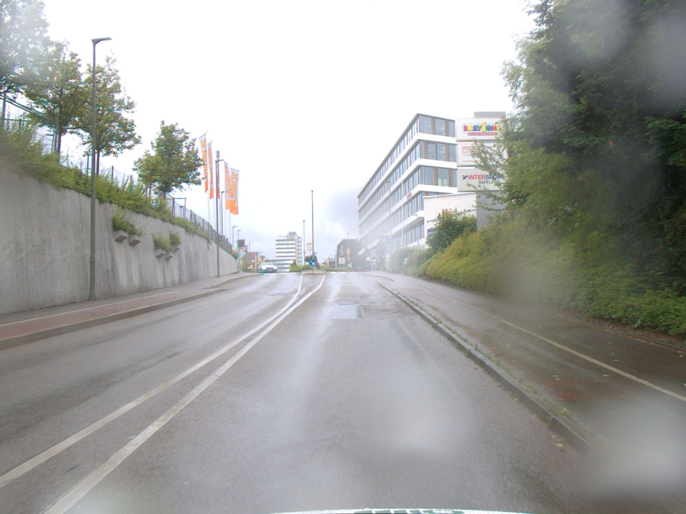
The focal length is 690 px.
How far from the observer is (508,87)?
17.2 meters

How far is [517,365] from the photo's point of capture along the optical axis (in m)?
8.64

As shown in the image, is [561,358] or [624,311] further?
[624,311]

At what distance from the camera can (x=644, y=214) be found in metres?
11.7

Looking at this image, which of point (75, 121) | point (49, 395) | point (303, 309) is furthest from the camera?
point (75, 121)

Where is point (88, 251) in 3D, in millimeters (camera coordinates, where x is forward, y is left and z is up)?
(22832, 8247, 169)

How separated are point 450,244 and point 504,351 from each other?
2910 cm

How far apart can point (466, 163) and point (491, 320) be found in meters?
27.8

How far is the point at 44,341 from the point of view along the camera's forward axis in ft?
42.8

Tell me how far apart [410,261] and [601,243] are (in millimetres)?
34876

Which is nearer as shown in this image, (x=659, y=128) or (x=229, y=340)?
(x=659, y=128)

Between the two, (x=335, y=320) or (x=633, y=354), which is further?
(x=335, y=320)

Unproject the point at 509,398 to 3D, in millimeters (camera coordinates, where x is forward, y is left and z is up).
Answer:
(7364, -1790, -1453)

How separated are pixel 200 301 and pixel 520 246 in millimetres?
11528

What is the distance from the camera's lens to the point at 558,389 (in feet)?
23.5

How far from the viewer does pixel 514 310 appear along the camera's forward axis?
1588 cm

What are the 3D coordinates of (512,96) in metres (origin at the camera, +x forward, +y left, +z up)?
(17.31, -4.29, 3.87)

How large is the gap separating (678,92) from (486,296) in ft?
38.1

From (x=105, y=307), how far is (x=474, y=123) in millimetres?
26462

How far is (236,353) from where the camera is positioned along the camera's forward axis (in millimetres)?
11449

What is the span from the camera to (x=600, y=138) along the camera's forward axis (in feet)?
33.0

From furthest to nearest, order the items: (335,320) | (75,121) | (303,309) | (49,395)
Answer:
(75,121)
(303,309)
(335,320)
(49,395)

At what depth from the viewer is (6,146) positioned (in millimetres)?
18714
